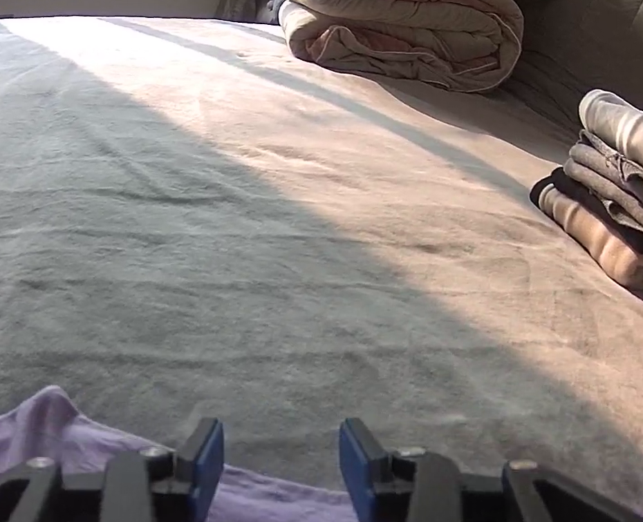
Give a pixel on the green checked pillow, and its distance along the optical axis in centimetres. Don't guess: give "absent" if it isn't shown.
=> absent
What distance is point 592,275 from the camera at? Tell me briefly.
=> It's roughly 43.7 cm from the lens.
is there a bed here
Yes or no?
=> Yes
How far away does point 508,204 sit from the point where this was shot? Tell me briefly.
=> Its depth is about 52.5 cm.
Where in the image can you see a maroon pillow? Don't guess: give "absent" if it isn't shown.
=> absent
